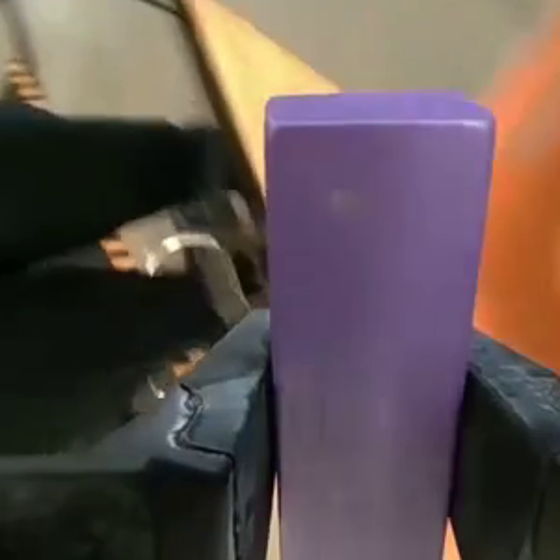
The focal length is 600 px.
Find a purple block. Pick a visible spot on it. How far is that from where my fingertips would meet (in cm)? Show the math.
Where the fingertips would meet: pixel (354, 331), depth ≈ 10.9 cm
Purple block: pixel (378, 302), depth ≈ 7.5 cm
Forward = object depth - fingertip depth = 7.5 - 10.9 = -3.4 cm
Right of the fingertips ≈ 0.0 cm
Down from the fingertips ≈ -0.9 cm
Total distance = √(forward² + right² + down²) = √((-3.4)² + 0.0² + (-0.9)²) = 3.5 cm
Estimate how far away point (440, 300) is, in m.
0.075
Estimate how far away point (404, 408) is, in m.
0.080
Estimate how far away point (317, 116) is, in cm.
7.0
